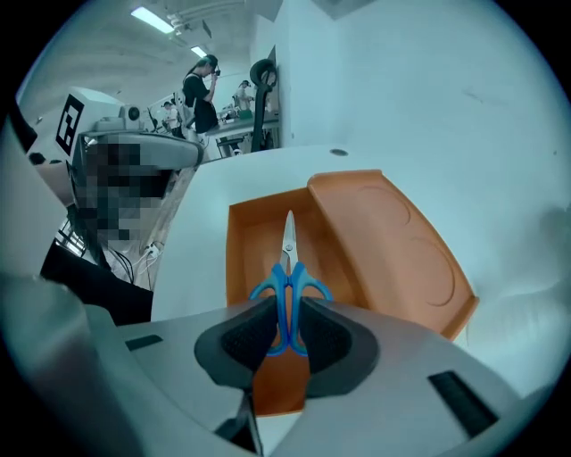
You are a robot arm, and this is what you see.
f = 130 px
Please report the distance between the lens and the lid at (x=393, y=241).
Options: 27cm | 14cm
14cm

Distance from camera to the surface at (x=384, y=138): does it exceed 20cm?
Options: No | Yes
Yes

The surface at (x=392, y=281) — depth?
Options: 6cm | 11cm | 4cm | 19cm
11cm

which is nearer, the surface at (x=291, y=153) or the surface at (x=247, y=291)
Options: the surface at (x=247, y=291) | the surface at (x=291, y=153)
the surface at (x=247, y=291)

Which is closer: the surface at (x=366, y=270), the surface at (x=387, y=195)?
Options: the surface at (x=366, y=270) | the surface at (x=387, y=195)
the surface at (x=366, y=270)

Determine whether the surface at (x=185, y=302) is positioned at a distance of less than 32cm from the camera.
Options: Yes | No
Yes

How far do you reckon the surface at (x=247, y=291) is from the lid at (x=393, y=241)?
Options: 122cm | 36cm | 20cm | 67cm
20cm

